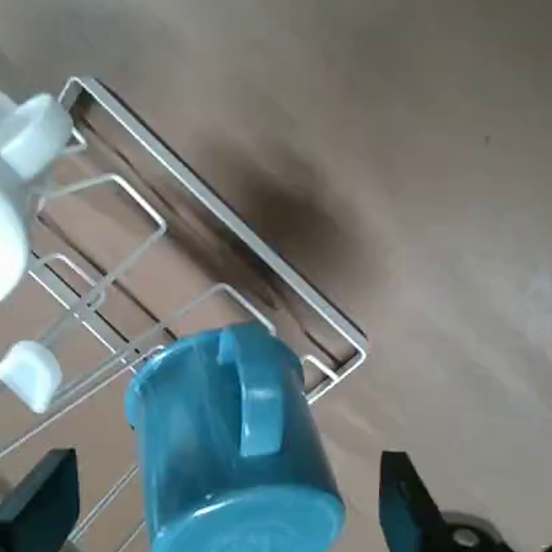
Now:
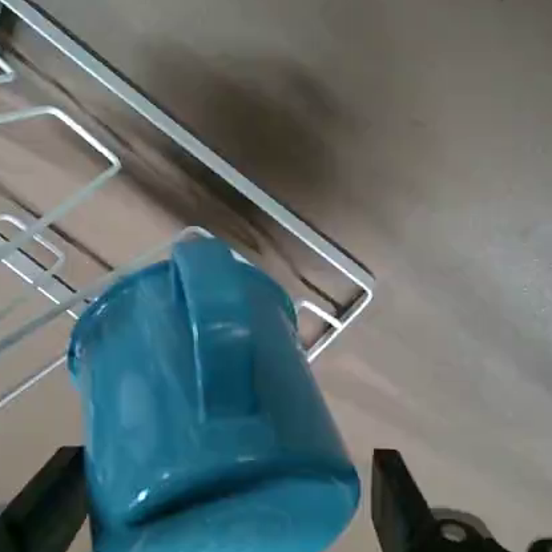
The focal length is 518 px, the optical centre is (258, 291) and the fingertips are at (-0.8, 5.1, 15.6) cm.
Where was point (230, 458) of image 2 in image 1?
[257, 484]
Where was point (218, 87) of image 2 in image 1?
[254, 173]
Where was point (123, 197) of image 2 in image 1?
[164, 252]
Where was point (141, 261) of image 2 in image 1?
[181, 314]
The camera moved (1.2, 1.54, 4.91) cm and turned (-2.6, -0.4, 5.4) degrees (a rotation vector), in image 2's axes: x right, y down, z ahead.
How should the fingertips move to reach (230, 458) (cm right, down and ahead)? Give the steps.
Match in image 1: (257, 484)
Lens distortion: small
With the camera's turn undone = (257, 484) rotated by (2.6, 0.4, -5.4) degrees = (277, 457)
Disparity in x = 277 - 230 = 47 px
Pixels from centre = 277 - 258 = 19 px
Depth = (focal length × move right - pixels from centre × move ahead) / disparity = (518 × 1.2 - 19 × 4.91) / 47 = (621.6 - 93.29) / 47 = 528.31 / 47 = 11.2 cm
Right of the camera = (x - centre x) × depth / focal length = (230 - 258) × 11.2 / 518 = -0.6 cm
Down from the camera = (y - centre y) × depth / focal length = (458 - 291) × 11.2 / 518 = 3.6 cm
From the fingertips = (right, down, depth) - fingertips = (-0.6, 3.6, 11.2) - (-0.8, 5.1, 15.6) = (0.2, -1.5, -4.4) cm
Between the fingers? no
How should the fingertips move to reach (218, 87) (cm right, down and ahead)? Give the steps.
Match in image 1: (254, 173)
Lens distortion: small
With the camera's turn undone = (254, 173) rotated by (2.6, 0.4, -5.4) degrees = (245, 149)
Disparity in y = 149 - 87 = 62 px
Pixels from centre = 149 - 291 = -142 px
Depth = (focal length × move down - pixels from centre × move ahead) / disparity = (518 × 1.54 - (-142) × 4.91) / 62 = (797.72 - (-697.22)) / 62 = 1494.94 / 62 = 24.1 cm
Right of the camera = (x - centre x) × depth / focal length = (218 - 258) × 24.1 / 518 = -1.9 cm
Down from the camera = (y - centre y) × depth / focal length = (87 - 291) × 24.1 / 518 = -9.5 cm
From the fingertips = (right, down, depth) - fingertips = (-1.9, -9.5, 24.1) - (-0.8, 5.1, 15.6) = (-1.1, -14.6, 8.5) cm
Between the fingers? no
